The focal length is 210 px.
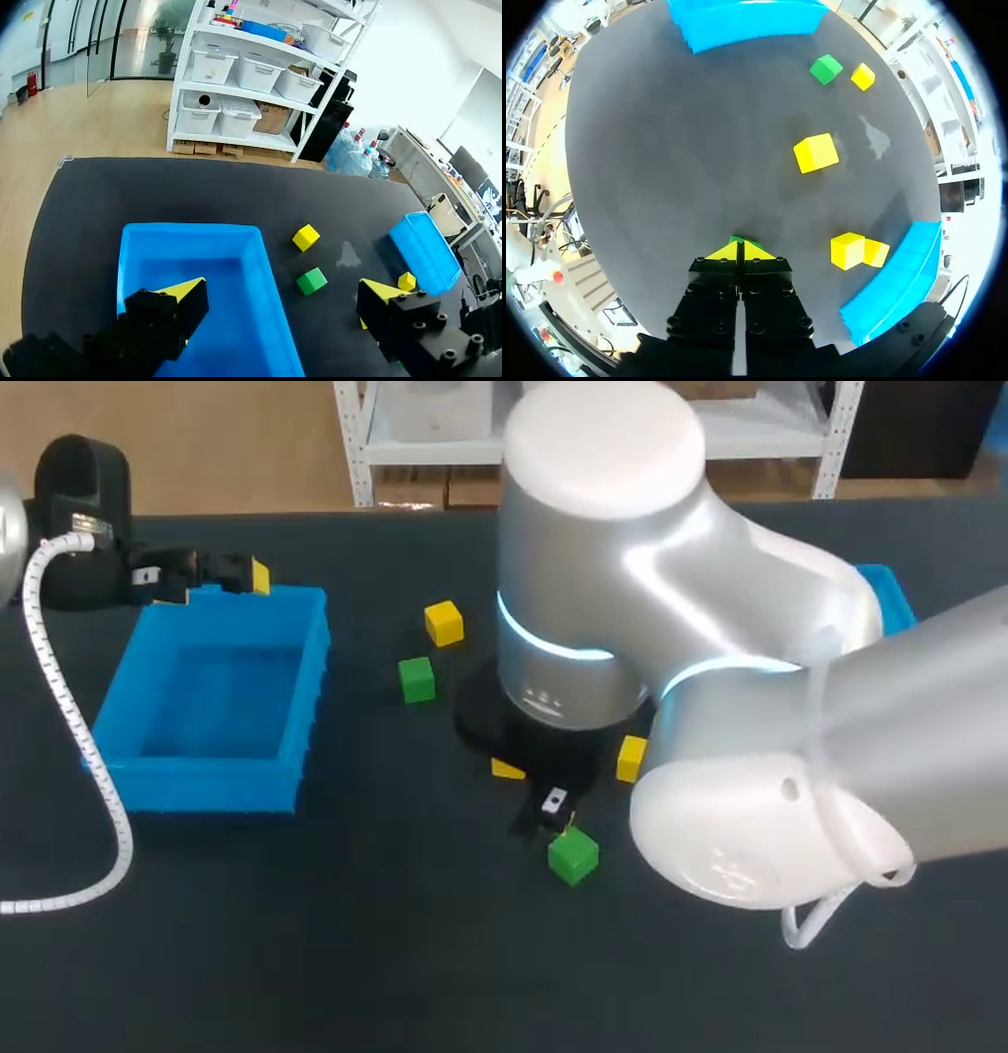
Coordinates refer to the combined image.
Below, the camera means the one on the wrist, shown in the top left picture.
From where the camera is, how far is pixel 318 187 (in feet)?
1.600

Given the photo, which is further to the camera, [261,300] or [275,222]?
[275,222]

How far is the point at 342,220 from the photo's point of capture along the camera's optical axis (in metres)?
0.428

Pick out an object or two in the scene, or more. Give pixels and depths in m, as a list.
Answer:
- yellow cube (305, 237): 0.331 m

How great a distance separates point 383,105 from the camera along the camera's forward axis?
7.194ft

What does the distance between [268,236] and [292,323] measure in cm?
15.0

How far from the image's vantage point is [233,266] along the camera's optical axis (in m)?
0.285

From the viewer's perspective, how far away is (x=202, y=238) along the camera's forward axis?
0.805ft

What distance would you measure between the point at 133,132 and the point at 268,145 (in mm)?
1189

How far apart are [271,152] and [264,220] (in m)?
1.590

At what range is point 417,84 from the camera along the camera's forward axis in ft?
6.345

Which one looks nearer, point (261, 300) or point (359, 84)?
point (261, 300)

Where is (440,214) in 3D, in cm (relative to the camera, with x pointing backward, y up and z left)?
(-135.0, -21.1, -178.0)

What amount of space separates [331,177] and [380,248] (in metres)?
0.234

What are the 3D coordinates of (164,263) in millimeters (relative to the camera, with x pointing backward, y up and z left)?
(-256, -98, 121)

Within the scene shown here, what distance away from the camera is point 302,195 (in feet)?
1.461

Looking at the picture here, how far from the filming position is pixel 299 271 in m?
0.310
